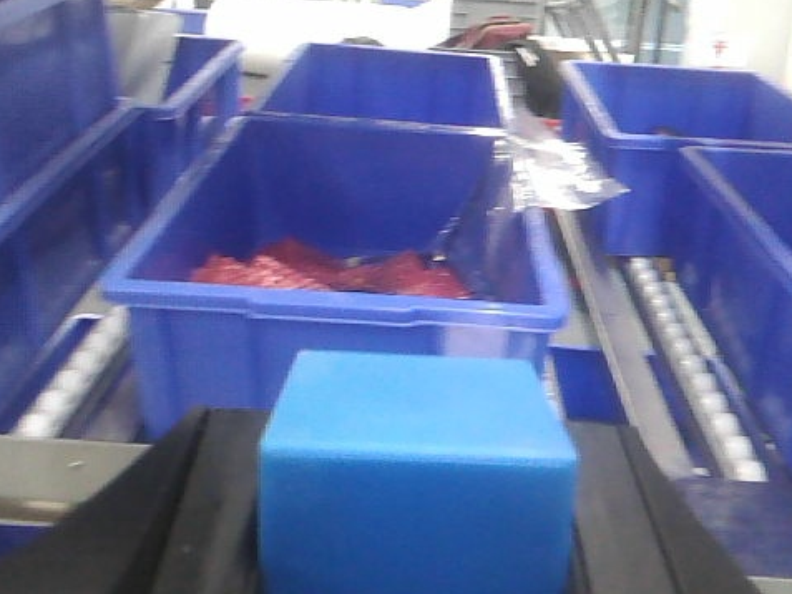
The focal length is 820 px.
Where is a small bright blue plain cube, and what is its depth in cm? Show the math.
Position in the image: (415, 496)
Edge pixels: (261, 538), (570, 538)
Size in pixels = 570 - 261 = 309 px
Actual size: about 3.4 cm
Distance = focal length * actual size / size in pixels = 820 * 3.4 / 309 = 9.0 cm
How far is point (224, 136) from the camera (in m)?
0.94
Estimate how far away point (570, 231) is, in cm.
111.7
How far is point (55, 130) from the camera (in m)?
0.83
